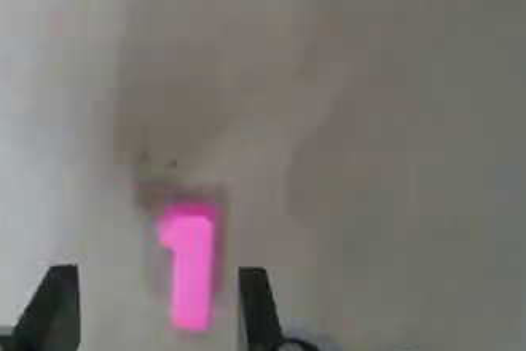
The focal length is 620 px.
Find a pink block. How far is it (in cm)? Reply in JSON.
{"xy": [187, 227], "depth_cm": 17.5}
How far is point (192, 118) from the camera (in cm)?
18.0
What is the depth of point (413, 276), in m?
0.184
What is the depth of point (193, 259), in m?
0.176
